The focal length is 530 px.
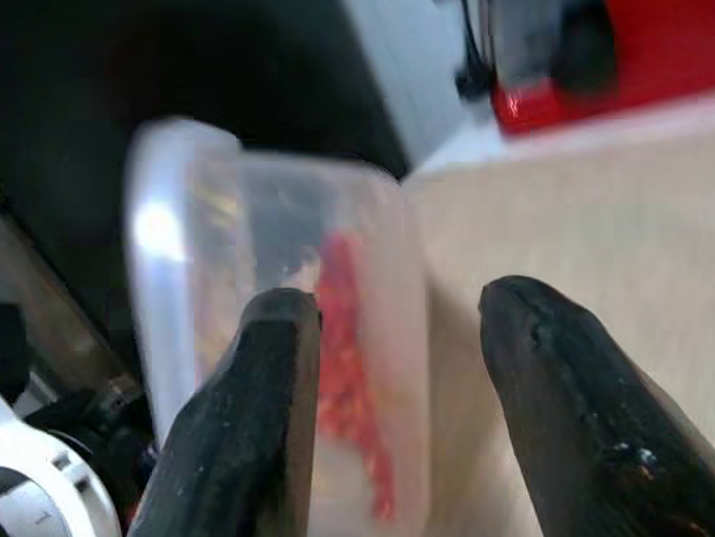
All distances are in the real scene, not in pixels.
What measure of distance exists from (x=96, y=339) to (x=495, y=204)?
330 millimetres

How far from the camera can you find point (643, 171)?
1.068 feet

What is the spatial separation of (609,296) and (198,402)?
0.702 ft

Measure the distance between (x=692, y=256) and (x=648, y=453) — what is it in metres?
0.213

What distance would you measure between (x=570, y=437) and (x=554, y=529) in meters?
0.013

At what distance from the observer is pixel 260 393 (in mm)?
63

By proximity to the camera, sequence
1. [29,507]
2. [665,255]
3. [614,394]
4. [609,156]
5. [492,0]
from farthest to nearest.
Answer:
[492,0] > [609,156] > [665,255] > [29,507] > [614,394]

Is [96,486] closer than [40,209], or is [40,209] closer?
[96,486]

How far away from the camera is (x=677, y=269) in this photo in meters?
0.229

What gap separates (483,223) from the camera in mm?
359

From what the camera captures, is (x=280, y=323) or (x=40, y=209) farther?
(x=40, y=209)

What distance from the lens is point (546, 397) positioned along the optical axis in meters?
0.071

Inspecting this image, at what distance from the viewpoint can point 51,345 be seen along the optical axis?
410 mm

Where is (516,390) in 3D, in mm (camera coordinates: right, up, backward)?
(24, -19, -81)

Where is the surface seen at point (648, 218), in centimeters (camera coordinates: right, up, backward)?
(15.2, 2.6, -27.5)

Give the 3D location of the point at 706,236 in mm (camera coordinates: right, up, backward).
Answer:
(159, 14, -241)

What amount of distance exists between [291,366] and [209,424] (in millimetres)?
13

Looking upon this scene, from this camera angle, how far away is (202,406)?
0.063 metres

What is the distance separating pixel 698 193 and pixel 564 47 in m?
0.216

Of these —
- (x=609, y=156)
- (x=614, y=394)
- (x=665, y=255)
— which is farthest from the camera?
(x=609, y=156)

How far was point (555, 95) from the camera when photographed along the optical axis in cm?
45.3

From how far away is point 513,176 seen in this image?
411mm
